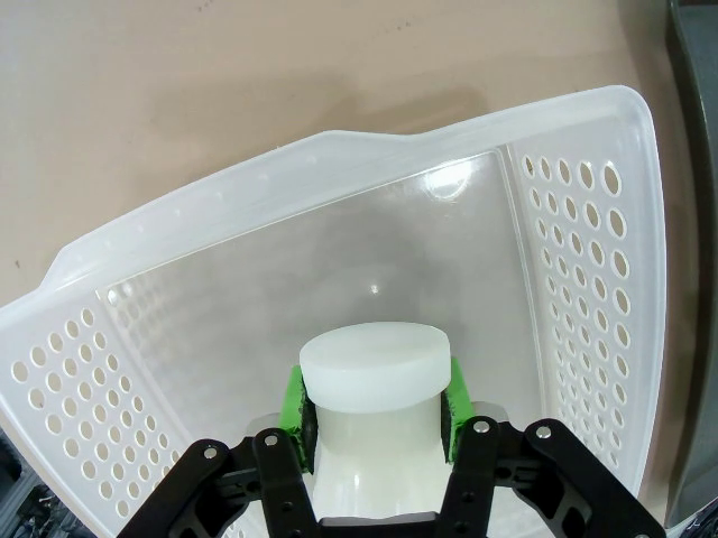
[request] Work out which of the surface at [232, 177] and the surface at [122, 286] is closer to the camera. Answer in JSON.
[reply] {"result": "surface at [232, 177]"}
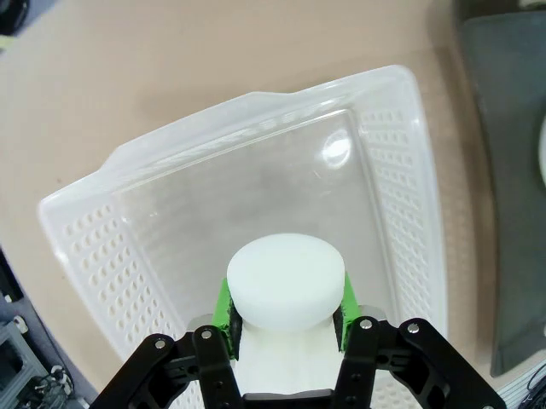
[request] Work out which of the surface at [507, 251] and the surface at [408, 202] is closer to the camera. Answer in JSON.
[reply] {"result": "surface at [408, 202]"}
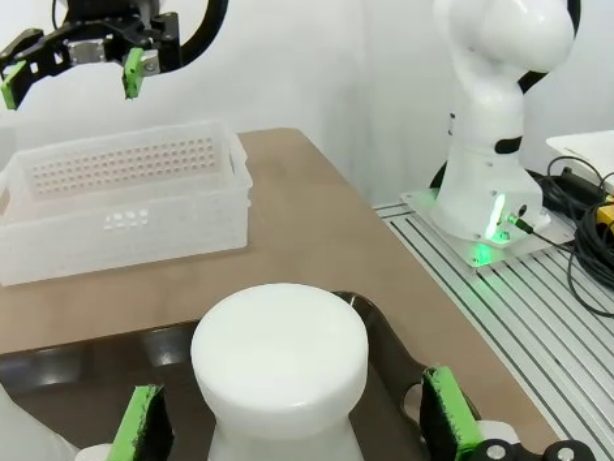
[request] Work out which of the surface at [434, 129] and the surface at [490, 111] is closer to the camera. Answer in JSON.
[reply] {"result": "surface at [490, 111]"}
